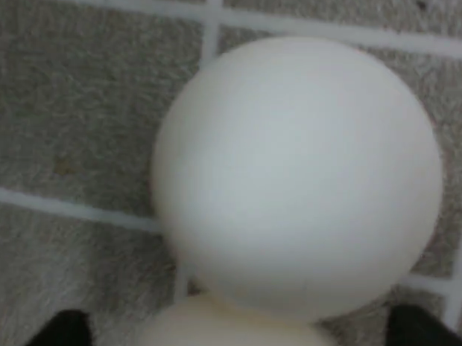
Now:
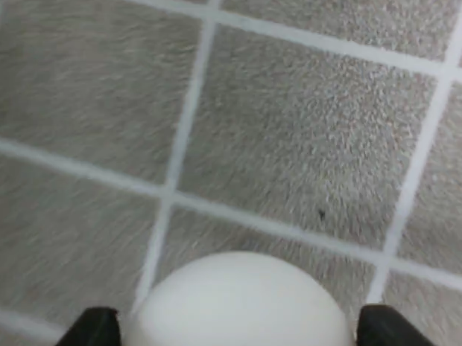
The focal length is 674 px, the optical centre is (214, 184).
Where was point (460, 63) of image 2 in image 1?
out of view
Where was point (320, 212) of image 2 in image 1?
[420, 3]
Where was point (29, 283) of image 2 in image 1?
[57, 153]
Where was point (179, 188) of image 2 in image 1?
[226, 3]
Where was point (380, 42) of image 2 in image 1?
out of view
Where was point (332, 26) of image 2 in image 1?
out of view
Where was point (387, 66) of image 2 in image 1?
out of view
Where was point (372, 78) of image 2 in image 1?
out of view
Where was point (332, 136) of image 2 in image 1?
out of view
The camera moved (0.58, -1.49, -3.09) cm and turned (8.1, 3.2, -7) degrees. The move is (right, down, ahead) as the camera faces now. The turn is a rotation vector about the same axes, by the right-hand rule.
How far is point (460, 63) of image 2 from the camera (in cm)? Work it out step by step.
In image 1: out of view, so can't triangulate
Depth ≈ 13.0 cm
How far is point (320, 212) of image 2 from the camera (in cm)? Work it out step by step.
In image 1: (420, 3)
Lens distortion: small
Without the rotation = (420, 3) rotated by (-8.1, -3.2, 7) degrees = (389, 127)
Shift in y = 127 − 212 = -85 px
Pixels from centre = 127 − 184 = -57 px
Depth = (focal length × move down − pixels from centre × move ahead) / shift = (674 × (-1.49) − (-57) × (-3.09)) / (-85) = (-1004.26 − 176.13) / (-85) = -1180.39 / (-85) = 13.9 cm
